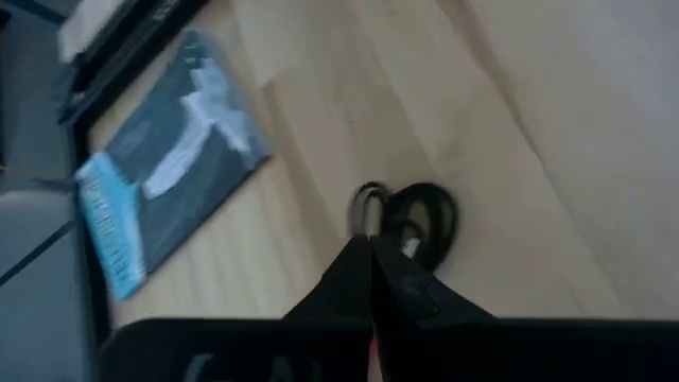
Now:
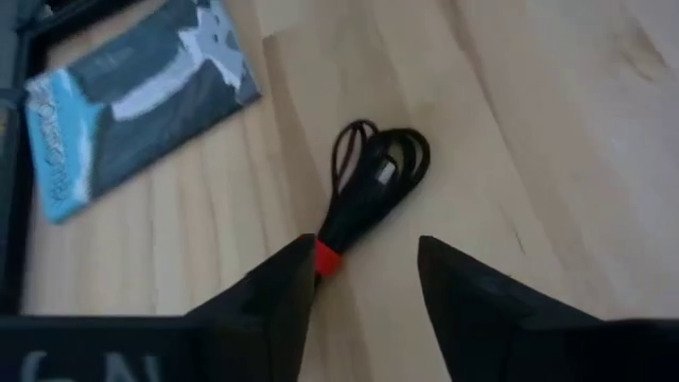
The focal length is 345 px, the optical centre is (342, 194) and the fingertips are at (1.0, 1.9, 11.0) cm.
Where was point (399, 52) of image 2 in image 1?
[406, 83]
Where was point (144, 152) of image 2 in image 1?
[180, 227]
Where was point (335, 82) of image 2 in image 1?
[342, 130]
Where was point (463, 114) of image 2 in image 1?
[493, 152]
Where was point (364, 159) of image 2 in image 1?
[386, 224]
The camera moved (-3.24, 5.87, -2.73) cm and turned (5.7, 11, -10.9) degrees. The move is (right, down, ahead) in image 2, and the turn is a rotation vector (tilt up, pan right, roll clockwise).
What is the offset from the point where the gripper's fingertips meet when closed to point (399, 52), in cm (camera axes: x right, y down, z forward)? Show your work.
Same point in image 1: (406, 83)
Lens distortion: small
Without the rotation = (406, 83) rotated by (-5.7, -11, 10.9) degrees = (354, 129)
Disparity in y = 129 - 52 = 77 px
Pixels from centre = 129 - 194 = -65 px
Depth = (focal length * move down - pixels from centre * move ahead) / disparity = (345 * 5.87 - (-65) * (-2.73)) / 77 = (2025.15 - 177.45) / 77 = 1847.7 / 77 = 24.0 cm
Right of the camera = (x - centre x) * depth / focal length = (399 - 342) * 24.0 / 345 = 4.0 cm
Down from the camera = (y - centre y) * depth / focal length = (52 - 194) * 24.0 / 345 = -9.9 cm
From the fingertips = (right, down, depth) - fingertips = (4.0, -9.9, 24.0) - (1.0, 1.9, 11.0) = (3.0, -11.8, 13.0) cm
Between the fingers? no
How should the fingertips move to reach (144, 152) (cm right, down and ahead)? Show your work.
Same point in image 1: (180, 227)
Lens distortion: small
Without the rotation = (180, 227) rotated by (-5.7, -11, 10.9) degrees = (80, 226)
Disparity in y = 226 - 152 = 74 px
Pixels from centre = 226 - 194 = 32 px
Depth = (focal length * move down - pixels from centre * move ahead) / disparity = (345 * 5.87 - 32 * (-2.73)) / 74 = (2025.15 - (-87.36)) / 74 = 2112.51 / 74 = 28.5 cm
Right of the camera = (x - centre x) * depth / focal length = (144 - 342) * 28.5 / 345 = -16.4 cm
Down from the camera = (y - centre y) * depth / focal length = (152 - 194) * 28.5 / 345 = -3.5 cm
From the fingertips = (right, down, depth) - fingertips = (-16.4, -3.5, 28.5) - (1.0, 1.9, 11.0) = (-17.4, -5.4, 17.5) cm
Between the fingers? no
